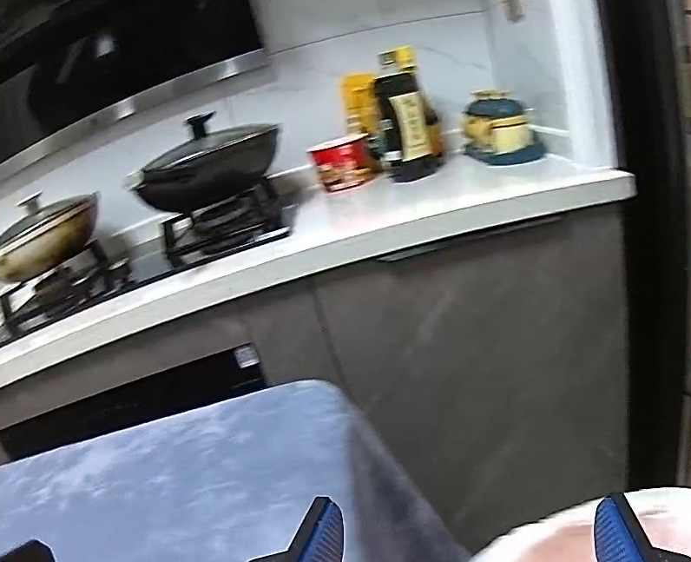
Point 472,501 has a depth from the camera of 98.1 centimetres.
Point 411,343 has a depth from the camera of 85.8 centimetres.
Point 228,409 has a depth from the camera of 55.2 centimetres.
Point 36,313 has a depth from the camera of 102.4 centimetres.
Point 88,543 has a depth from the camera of 40.4 centimetres.
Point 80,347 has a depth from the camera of 82.0 centimetres.
